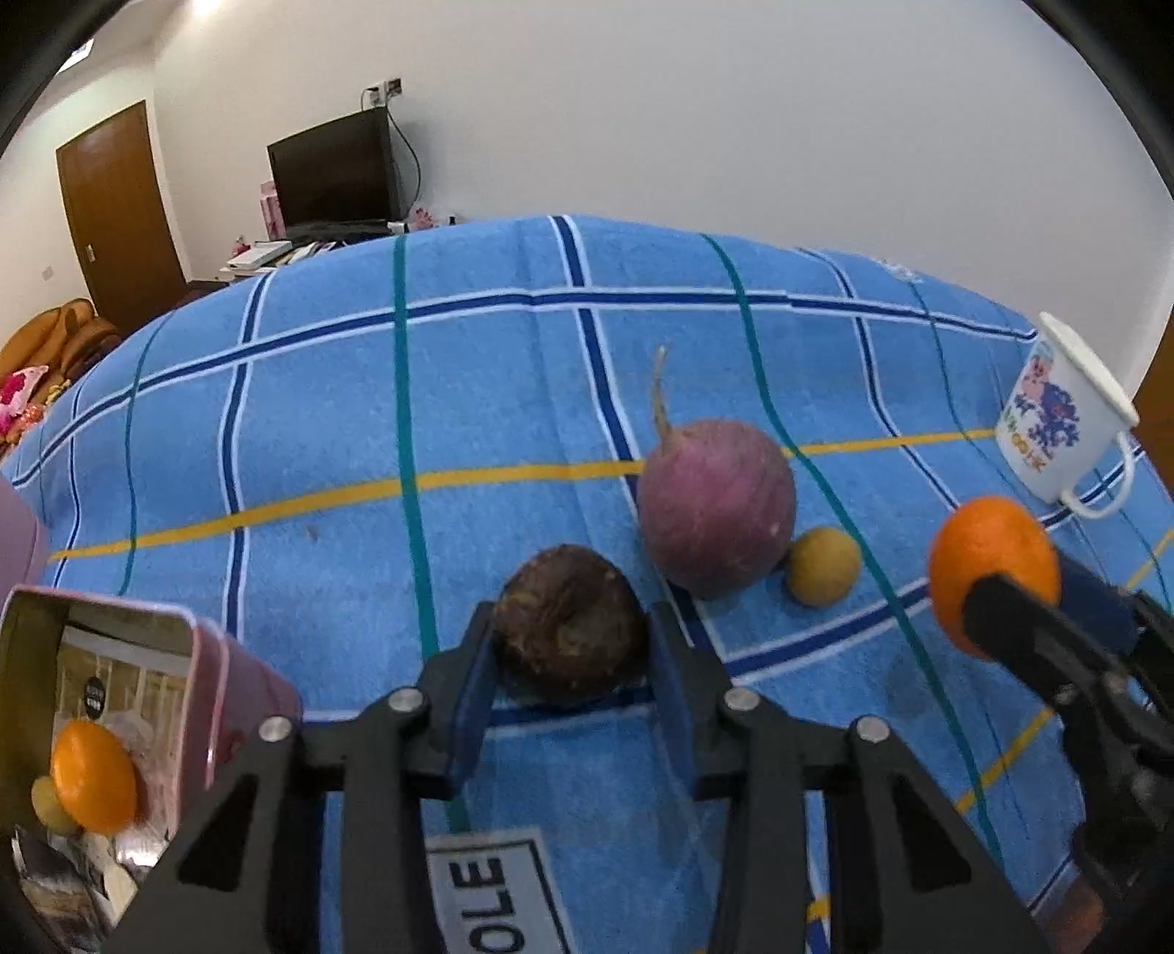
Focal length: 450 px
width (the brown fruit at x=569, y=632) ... 3 centimetres.
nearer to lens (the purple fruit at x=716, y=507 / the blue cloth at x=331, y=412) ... The purple fruit.
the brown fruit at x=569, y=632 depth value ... 10 centimetres.
